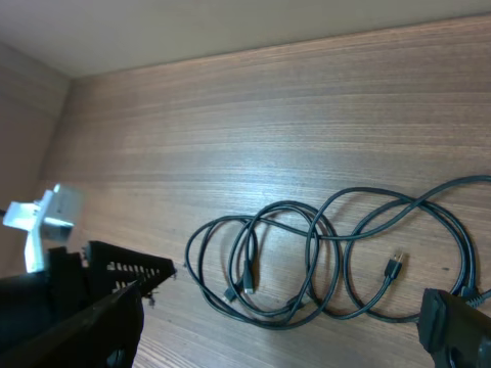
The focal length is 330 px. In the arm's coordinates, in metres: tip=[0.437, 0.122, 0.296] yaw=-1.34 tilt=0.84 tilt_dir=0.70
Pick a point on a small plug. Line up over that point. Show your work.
Small plug: at (395, 264)
Where the gripper would land: (415, 291)
Gap right in the picture ≈ -0.018 m
Gap up in the picture ≈ 0.029 m
Picture right, in the arm's axes = (cos(yaw), sin(yaw)) = (cos(-1.34), sin(-1.34)) = (0.229, -0.973)
Picture up, in the arm's axes = (-sin(yaw), cos(yaw)) = (0.973, 0.229)
Move = gap right · picture right + gap up · picture up = -0.018 · (0.229, -0.973) + 0.029 · (0.973, 0.229) = (0.024, 0.024) m
Goal = tip + move = (0.437, 0.122) + (0.024, 0.024) = (0.461, 0.146) m
Length of the move = √(0.024² + 0.024²) = 0.034 m
Lined up already (within 0.02 m)? 0.034 ≥ 0.02, so no
